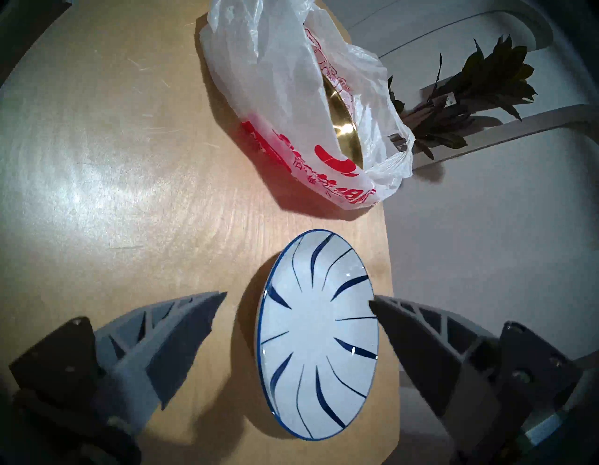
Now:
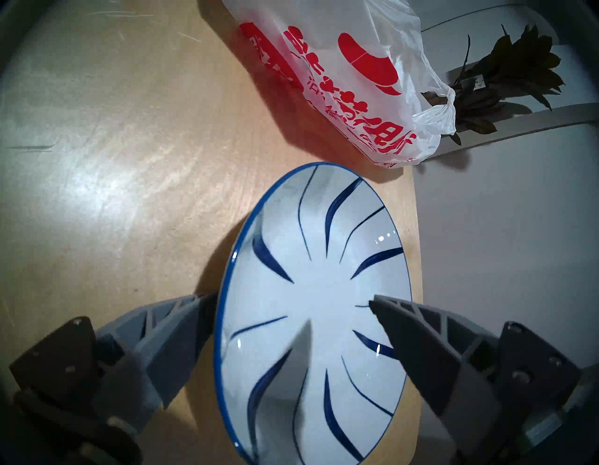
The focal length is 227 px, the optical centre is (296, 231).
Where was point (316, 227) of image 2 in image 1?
[304, 269]
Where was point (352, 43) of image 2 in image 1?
[324, 151]
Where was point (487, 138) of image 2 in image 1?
[458, 151]
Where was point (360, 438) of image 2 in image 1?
[342, 412]
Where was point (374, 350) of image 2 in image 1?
[350, 351]
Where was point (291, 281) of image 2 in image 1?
[290, 308]
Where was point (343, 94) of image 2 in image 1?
[319, 175]
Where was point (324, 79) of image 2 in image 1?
[305, 166]
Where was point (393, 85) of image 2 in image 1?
[353, 172]
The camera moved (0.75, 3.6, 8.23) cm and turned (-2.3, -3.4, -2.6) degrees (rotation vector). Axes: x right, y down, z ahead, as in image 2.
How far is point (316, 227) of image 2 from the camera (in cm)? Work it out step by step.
Same point in image 1: (304, 269)
Lens distortion: small
Corrected for the turn = (304, 269) rotated by (2.3, 3.4, 2.6) degrees = (316, 260)
Shift in y = 260 − 227 = 33 px
Pixels from centre = 260 − 231 = 29 px
Depth = (focal length × move down − pixels from centre × move ahead) / shift = (227 × 3.6 − 29 × 8.23) / 33 = (817.2 − 238.67) / 33 = 578.53 / 33 = 17.5 cm
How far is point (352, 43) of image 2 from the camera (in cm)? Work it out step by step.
Same point in image 1: (324, 151)
Lens distortion: too large to triangulate
Depth by eye ≈ 12.8 cm
